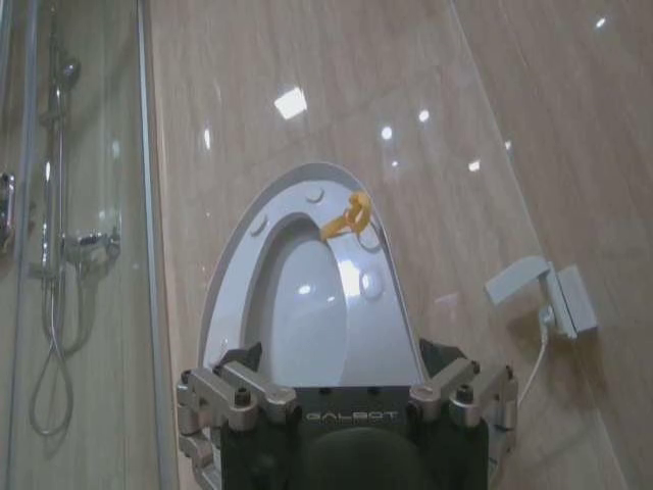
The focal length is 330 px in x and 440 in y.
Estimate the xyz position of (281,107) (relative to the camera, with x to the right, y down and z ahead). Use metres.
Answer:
(-0.161, -0.348, 1.055)

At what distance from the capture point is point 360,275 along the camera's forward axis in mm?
520

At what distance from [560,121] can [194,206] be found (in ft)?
3.267

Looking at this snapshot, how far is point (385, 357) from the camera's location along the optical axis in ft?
1.486

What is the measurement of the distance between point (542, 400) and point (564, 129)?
374 millimetres

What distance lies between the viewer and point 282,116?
1050mm

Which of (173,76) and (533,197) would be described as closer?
(533,197)

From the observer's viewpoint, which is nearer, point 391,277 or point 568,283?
point 391,277

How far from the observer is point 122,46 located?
131.0 cm

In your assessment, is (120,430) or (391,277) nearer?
(391,277)

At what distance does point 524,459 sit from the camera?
0.606 meters

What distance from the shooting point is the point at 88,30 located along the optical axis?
1.405 m

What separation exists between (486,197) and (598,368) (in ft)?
1.086

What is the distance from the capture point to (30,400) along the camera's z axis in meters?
0.685

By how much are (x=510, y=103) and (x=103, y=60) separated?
1.490 metres

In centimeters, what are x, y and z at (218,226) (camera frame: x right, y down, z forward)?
(-35.6, -6.5, 104.5)

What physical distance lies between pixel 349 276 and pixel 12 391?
2.306ft

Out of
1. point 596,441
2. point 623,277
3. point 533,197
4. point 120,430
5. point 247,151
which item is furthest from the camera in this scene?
point 247,151

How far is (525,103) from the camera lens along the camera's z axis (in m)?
0.589

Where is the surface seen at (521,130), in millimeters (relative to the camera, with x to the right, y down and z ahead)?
(369, -180, 641)

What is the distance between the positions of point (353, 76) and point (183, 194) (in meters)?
0.631

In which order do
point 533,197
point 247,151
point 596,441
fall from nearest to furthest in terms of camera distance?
point 596,441 < point 533,197 < point 247,151

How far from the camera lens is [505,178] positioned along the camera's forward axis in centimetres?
75.1
